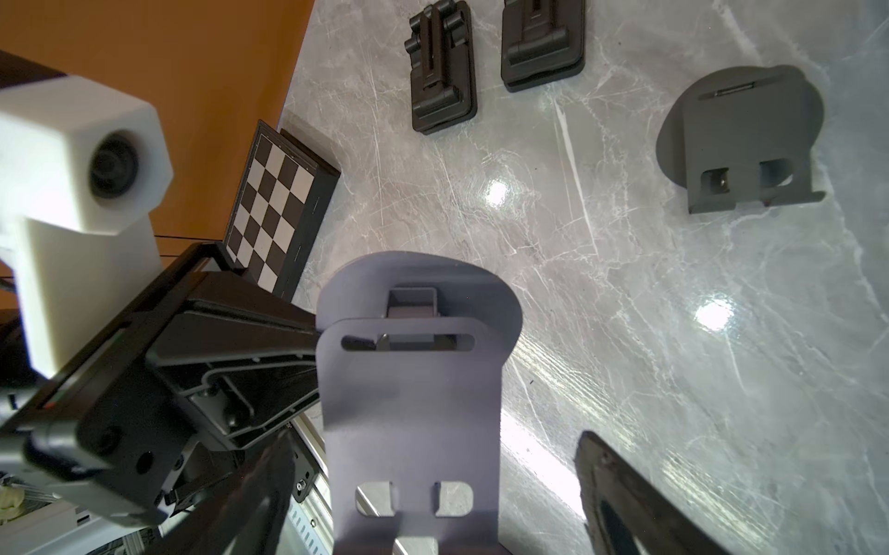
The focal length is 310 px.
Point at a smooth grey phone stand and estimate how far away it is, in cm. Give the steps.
Location: (742, 126)
Edges: (733, 67), (746, 201)
Size in pixels = √((746 - 733)² + (201 - 67)²) = 135 px
Actual size ≈ 9.0 cm
Depth = focal length × actual size / size in pixels = 310 × 9.0 / 135 = 20.7 cm
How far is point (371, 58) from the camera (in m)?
0.399
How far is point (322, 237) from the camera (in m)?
0.446
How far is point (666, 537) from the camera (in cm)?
6.0
